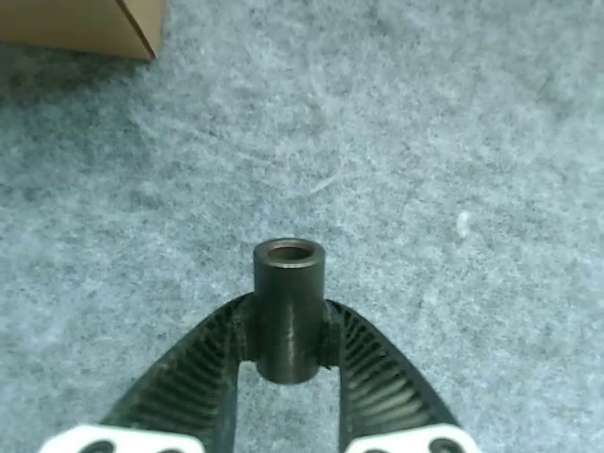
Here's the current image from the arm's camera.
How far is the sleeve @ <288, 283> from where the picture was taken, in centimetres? around 10.4 cm
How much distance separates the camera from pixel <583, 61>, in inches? around 6.6 in
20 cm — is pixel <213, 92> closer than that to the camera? yes
